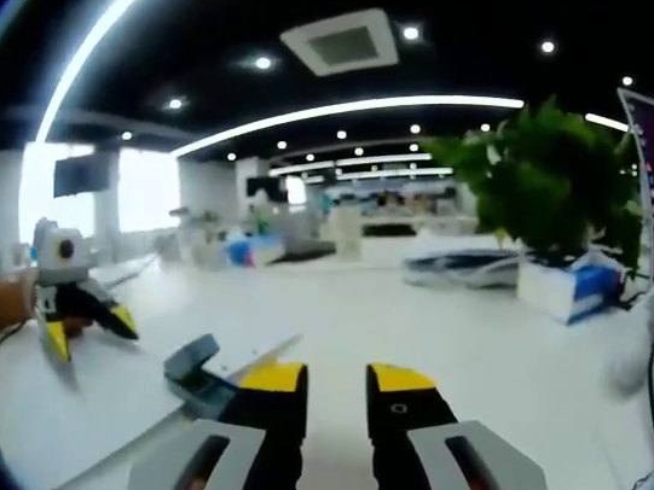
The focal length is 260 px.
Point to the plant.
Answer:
(554, 185)

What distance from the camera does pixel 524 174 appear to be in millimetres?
225

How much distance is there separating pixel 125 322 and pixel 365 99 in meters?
4.214

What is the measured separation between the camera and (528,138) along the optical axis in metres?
0.241

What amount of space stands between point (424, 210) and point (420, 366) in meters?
4.509

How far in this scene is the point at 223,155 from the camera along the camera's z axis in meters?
5.480

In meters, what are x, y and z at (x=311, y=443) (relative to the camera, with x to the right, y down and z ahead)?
(-0.009, 0.106, 0.107)

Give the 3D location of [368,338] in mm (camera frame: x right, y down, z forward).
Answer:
(38, 88, 228)

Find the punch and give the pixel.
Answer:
[200, 377]

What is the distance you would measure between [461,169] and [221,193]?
6.145 m

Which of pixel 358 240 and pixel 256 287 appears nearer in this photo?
pixel 256 287

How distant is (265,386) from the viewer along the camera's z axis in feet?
0.255

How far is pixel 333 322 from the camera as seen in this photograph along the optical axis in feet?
0.892

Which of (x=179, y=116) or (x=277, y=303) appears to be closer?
(x=277, y=303)

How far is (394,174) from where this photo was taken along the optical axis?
5.062 m

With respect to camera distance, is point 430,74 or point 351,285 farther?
point 430,74

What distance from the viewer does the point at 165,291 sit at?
1.369 feet

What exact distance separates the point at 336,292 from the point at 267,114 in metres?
4.501

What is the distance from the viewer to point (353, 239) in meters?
0.607
